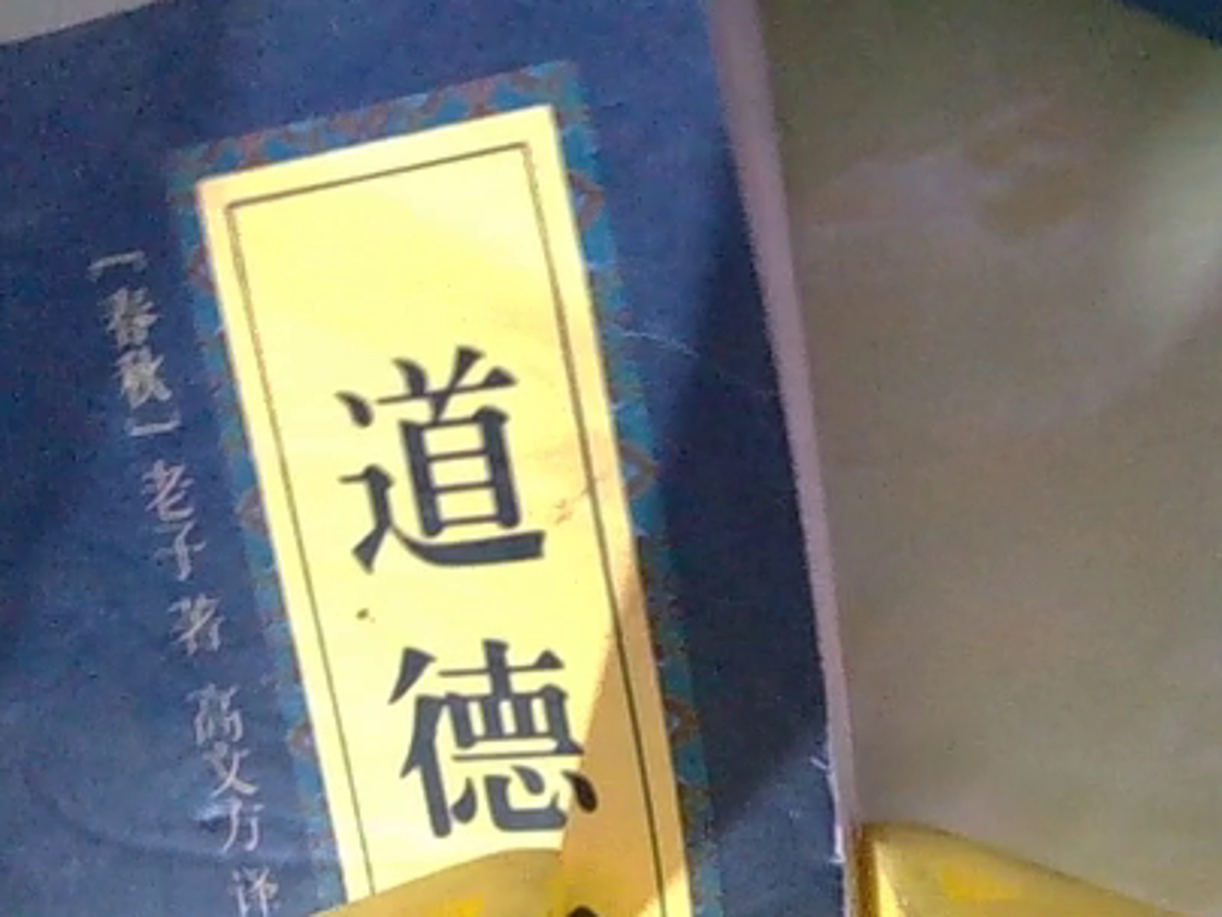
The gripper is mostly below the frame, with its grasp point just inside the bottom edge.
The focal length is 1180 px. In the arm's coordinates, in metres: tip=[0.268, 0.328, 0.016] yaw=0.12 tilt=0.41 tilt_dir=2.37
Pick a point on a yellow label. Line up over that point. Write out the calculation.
Yellow label: at (437, 549)
Going straight down, the gripper lands at: (708, 890)
Error right in the picture ≈ -0.019 m
Error up in the picture ≈ 0.027 m
Picture right, in the arm's axes = (cos(yaw), sin(yaw)) = (cos(0.12), sin(0.12)) = (0.993, 0.120)
Picture up, in the arm's axes = (-sin(yaw), cos(yaw)) = (-0.120, 0.993)
Move = error right × picture right + error up × picture up = -0.019 × (0.993, 0.120) + 0.027 × (-0.120, 0.993) = (-0.022, 0.025) m
Goal = tip + move = (0.268, 0.328) + (-0.022, 0.025) = (0.246, 0.353) m
Length of the move = √((-0.022)² + 0.025²) = 0.033 m
Lined up before the move (within 0.02 m)? 0.033 ≥ 0.02, so no
